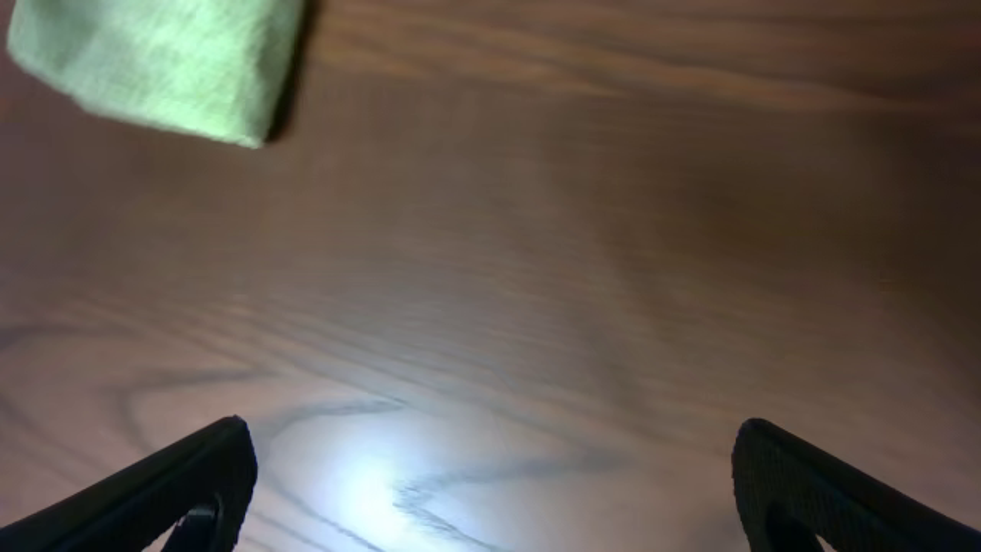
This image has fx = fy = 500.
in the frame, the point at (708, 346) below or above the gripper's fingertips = above
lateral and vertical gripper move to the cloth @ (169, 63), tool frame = 6.8 inches left, 2.5 inches up
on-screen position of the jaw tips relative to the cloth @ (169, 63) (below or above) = below
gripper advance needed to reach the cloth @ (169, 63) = 8.5 inches
